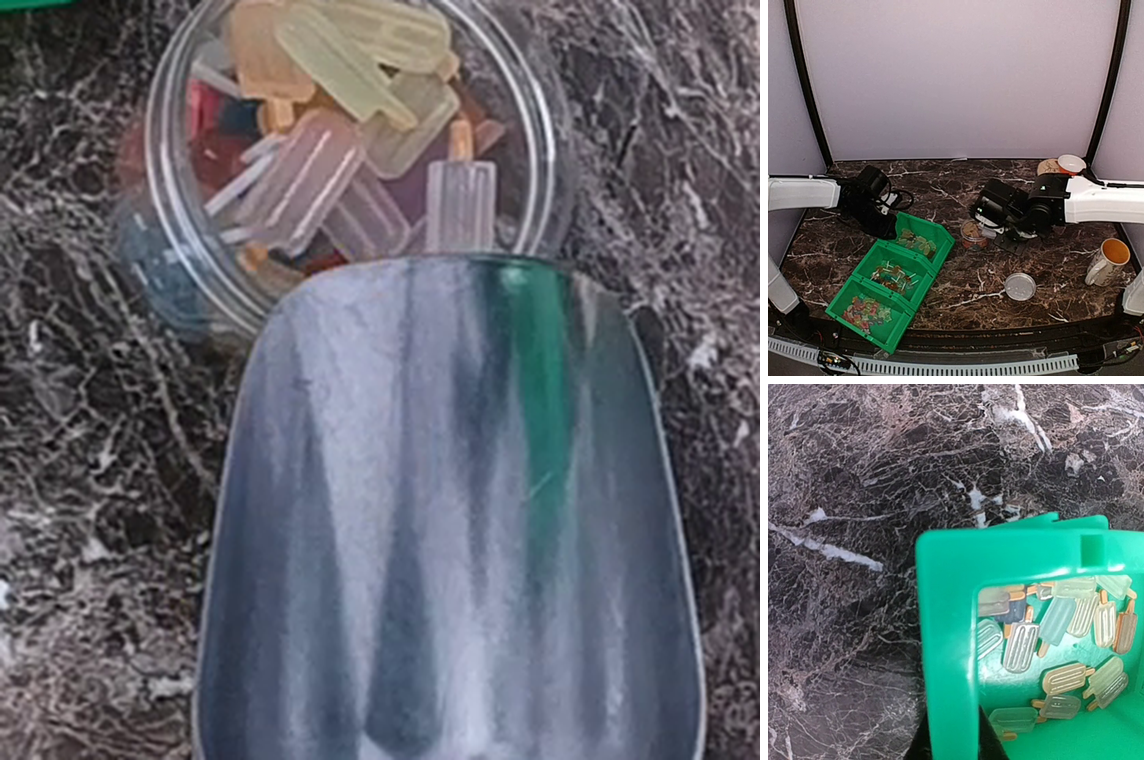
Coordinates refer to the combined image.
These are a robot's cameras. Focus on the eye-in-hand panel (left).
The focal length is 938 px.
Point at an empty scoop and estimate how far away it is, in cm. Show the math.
Pixel: (452, 594)
Edges: (195, 709), (700, 709)
Size in the image = 700 − 195 = 505 px
Physical size ≈ 5.6 cm
Distance from the camera = focal length × physical size / size in the image = 938 × 5.6 / 505 = 10.4 cm
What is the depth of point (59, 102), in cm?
18.5
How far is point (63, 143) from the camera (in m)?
0.187
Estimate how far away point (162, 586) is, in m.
0.210
